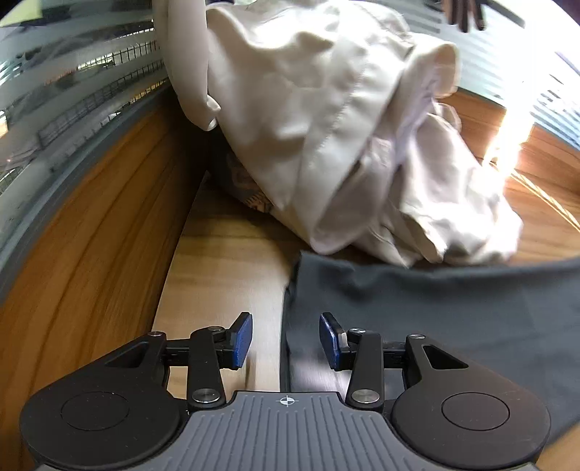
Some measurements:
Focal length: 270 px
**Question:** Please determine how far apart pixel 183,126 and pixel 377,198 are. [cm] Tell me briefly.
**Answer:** It comes to 18.0 centimetres.

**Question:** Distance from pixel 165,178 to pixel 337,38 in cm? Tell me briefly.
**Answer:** Looks like 17.7 centimetres.

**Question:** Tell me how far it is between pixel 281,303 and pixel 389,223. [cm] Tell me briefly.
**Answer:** Straight line: 10.8 centimetres.

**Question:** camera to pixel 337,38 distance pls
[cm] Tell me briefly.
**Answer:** That's 16.3 centimetres.

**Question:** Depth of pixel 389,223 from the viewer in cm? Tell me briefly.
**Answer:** Roughly 21.3 centimetres.

